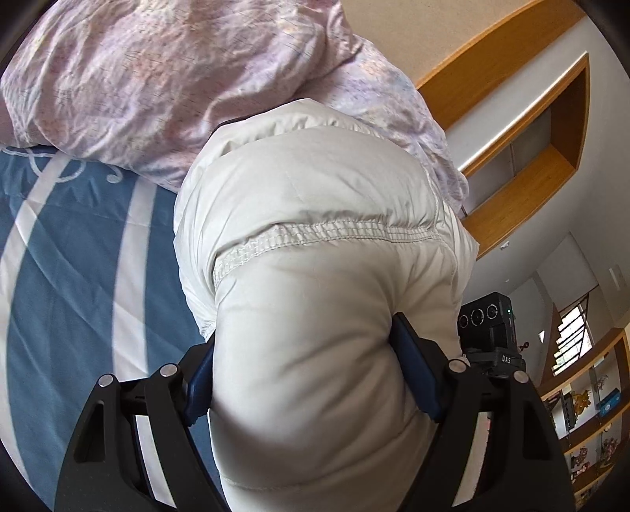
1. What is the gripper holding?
A puffy, off-white padded item
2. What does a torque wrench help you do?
It helps you tighten a bolt or nut to a set torque.
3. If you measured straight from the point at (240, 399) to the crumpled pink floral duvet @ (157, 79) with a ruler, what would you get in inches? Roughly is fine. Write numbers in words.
Ten inches.
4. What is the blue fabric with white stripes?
It looks like a bedsheet.
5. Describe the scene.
A black two-fingered gripper is closed around a puffy off-white fabric item over a bed. The bed has a blue sheet with white stripes and a rumpled pinkish-lilac cover. On the right are wood-trimmed shelves, a small black device and a bright window.
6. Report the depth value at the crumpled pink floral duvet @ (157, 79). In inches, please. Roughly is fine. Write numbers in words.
Six inches.
